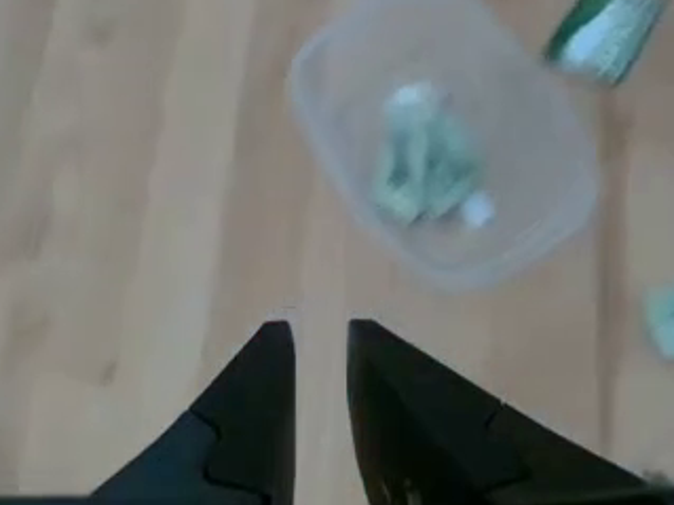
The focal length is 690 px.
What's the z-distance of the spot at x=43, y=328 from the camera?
Roughly 369 millimeters
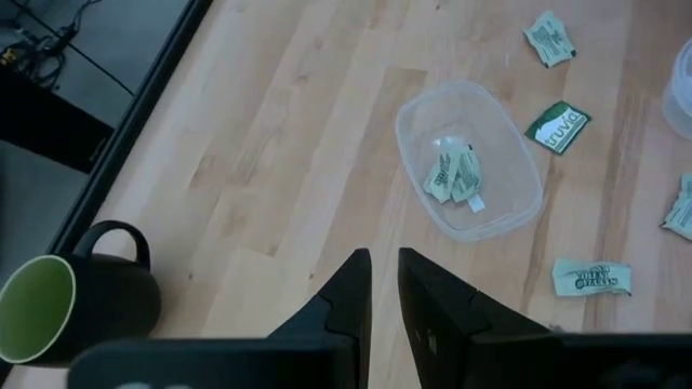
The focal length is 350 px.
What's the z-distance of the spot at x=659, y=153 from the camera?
Roughly 312 millimeters
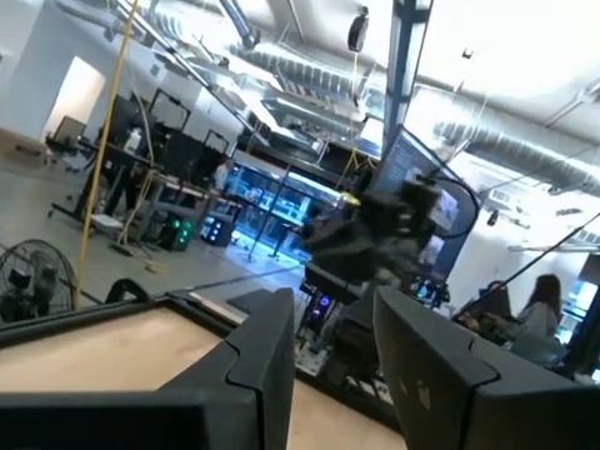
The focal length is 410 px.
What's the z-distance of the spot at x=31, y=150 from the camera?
Roughly 5051 millimeters
